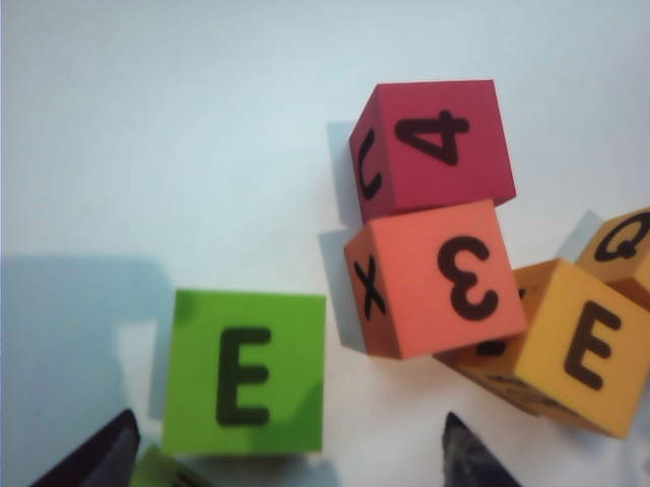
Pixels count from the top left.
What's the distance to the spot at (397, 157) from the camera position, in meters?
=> Roughly 0.18 m.
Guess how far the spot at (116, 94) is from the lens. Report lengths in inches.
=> The camera is 8 in from the spot at (116, 94).
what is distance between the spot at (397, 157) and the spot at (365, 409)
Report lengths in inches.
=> Just about 4 in.
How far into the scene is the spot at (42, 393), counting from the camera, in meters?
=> 0.18 m from the camera.
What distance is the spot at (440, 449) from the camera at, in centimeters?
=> Around 21 cm.
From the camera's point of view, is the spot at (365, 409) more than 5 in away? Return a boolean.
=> true
